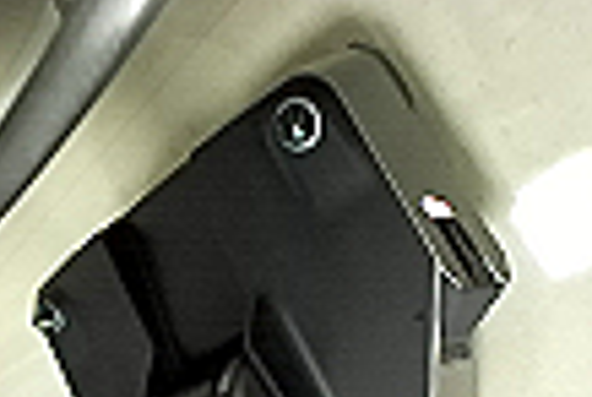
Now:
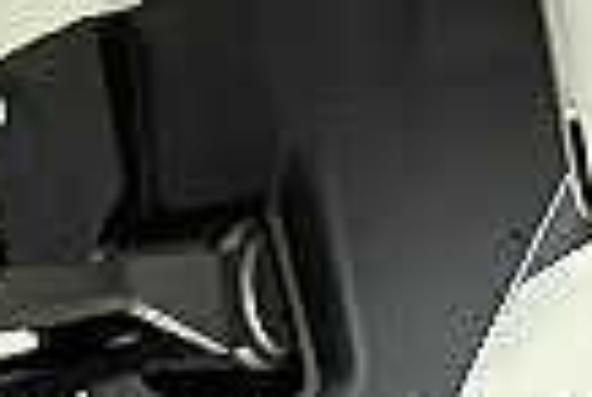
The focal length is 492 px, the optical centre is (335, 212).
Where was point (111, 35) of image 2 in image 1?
[116, 239]
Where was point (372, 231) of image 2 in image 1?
[324, 342]
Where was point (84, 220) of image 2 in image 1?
[136, 383]
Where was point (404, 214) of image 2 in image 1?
[341, 324]
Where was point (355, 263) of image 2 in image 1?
[322, 368]
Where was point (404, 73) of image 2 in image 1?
[307, 224]
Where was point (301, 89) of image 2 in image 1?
[246, 253]
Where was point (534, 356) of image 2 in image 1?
[538, 375]
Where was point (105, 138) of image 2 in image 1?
[133, 319]
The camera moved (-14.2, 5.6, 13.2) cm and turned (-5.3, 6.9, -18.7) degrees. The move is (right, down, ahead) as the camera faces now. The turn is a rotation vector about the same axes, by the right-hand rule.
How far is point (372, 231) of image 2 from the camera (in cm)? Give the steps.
Same point in image 1: (324, 342)
Lens distortion: small
Corrected for the turn = (324, 342) rotated by (5.3, -6.9, 18.7) degrees = (232, 277)
Parallax in x = 232 - 372 = -140 px
Pixels from centre = 232 - 335 = -103 px
Depth = (focal length * move right - pixels from centre * move ahead) / parallax = (492 * (-14.2) - (-103) * 13.2) / (-140) = (-6986.4 - (-1359.6)) / (-140) = -5626.8 / (-140) = 40.2 cm
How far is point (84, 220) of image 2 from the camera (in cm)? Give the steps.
Same point in image 1: (136, 383)
Lens distortion: small
Corrected for the turn = (136, 383) rotated by (5.3, -6.9, 18.7) degrees = (29, 259)
Parallax in x = 29 - 84 = -55 px
Pixels from centre = 29 - 335 = -306 px
Depth = (focal length * move right - pixels from centre * move ahead) / parallax = (492 * (-14.2) - (-306) * 13.2) / (-55) = (-6986.4 - (-4039.2)) / (-55) = -2947.2 / (-55) = 53.6 cm
